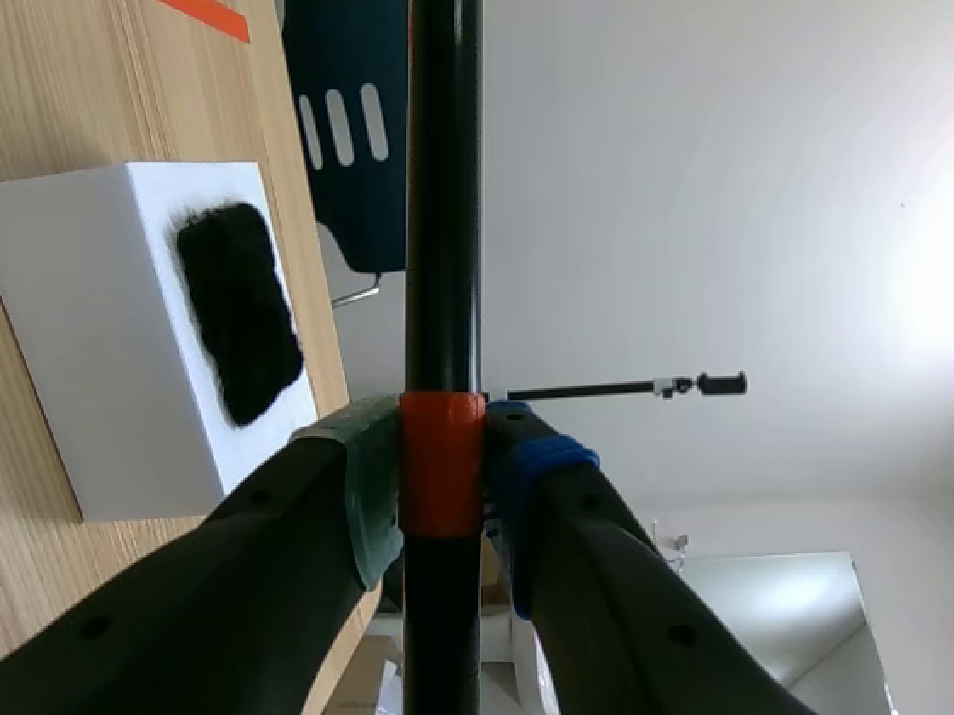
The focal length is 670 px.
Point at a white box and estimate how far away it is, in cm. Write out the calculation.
Location: (79, 245)
Edge pixels: (108, 167), (189, 515)
Size in pixels = √((189 − 108)² + (515 − 167)²) = 357 px
Physical size ≈ 15.1 cm
Depth = focal length × physical size ÷ size in pixels = 670 × 15.1 ÷ 357 = 28.3 cm
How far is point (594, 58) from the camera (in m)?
1.333
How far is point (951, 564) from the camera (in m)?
2.512
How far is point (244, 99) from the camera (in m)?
0.500
